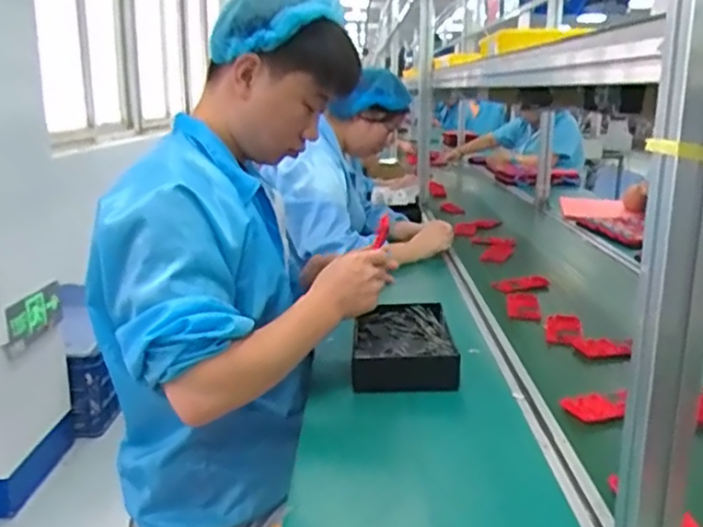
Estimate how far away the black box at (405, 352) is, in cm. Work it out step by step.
Opposite edges: (351, 358), (460, 358)
Physical size ~ 18.1 cm
Apparent size = 460 - 351 = 109 px
Focal length ~ 670 px
Distance = focal length * physical size / apparent size = 670 * 18.1 / 109 = 111.3 cm
